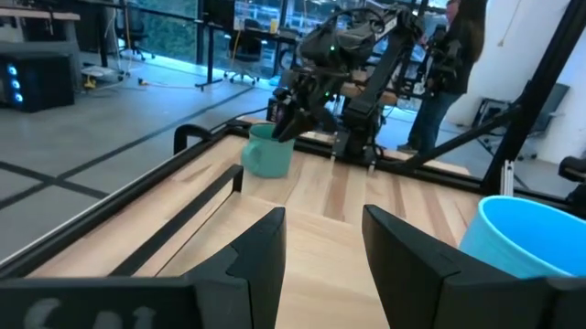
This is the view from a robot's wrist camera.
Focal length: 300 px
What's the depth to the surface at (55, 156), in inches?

86.0

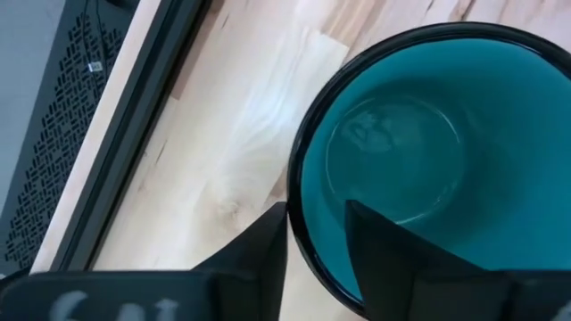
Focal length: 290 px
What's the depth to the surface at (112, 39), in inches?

18.6

